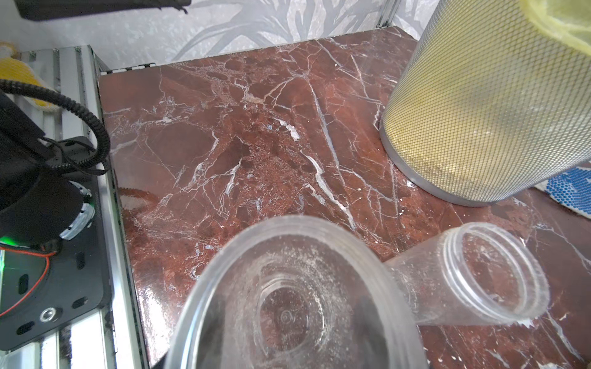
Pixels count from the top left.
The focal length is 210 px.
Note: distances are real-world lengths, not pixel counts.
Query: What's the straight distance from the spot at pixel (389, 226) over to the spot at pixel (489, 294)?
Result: 5.6 inches.
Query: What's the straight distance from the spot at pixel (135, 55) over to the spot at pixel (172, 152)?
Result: 11.0 inches.
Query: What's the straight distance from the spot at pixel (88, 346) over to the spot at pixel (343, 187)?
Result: 11.4 inches.
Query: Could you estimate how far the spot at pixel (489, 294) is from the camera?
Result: 4.7 inches.
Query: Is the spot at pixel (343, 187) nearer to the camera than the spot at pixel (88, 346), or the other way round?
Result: The spot at pixel (88, 346).
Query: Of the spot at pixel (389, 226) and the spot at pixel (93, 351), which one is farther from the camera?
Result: The spot at pixel (389, 226).
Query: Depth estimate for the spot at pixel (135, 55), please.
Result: 16.0 inches.
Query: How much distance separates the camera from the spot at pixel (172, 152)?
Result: 10.8 inches.
